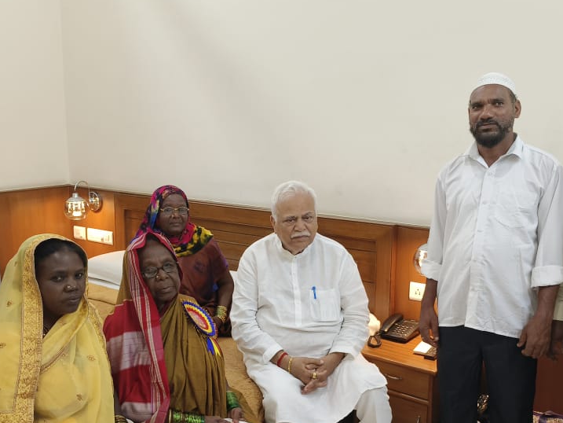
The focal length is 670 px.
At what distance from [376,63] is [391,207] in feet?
2.35

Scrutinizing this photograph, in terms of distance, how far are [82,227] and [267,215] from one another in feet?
5.57

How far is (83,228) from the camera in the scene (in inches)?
188

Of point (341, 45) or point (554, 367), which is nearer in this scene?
point (554, 367)

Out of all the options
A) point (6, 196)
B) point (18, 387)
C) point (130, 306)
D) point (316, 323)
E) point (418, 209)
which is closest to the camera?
point (18, 387)

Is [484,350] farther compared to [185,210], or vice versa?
[185,210]

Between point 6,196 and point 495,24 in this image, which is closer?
point 495,24

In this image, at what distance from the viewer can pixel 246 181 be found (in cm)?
389

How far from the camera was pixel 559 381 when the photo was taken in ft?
9.55

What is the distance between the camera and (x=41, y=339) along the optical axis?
182cm

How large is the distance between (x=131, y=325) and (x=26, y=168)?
266cm

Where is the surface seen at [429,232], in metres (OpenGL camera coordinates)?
(0.64, -0.09, -2.88)

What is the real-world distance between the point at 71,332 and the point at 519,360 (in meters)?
1.64

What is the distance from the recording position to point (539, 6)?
2.90 metres

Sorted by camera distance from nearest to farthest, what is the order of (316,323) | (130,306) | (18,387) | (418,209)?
(18,387), (130,306), (316,323), (418,209)

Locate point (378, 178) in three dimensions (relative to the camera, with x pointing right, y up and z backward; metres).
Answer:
(0.50, 0.17, -3.40)

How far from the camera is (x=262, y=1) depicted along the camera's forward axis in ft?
12.2

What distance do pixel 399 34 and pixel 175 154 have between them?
1623 mm

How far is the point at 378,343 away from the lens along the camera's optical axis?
3.13 metres

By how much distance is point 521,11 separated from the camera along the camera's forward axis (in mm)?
2938

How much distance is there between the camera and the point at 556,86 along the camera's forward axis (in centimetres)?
288

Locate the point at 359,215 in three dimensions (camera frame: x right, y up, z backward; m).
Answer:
(0.41, -0.02, -3.48)

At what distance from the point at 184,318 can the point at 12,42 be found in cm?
286
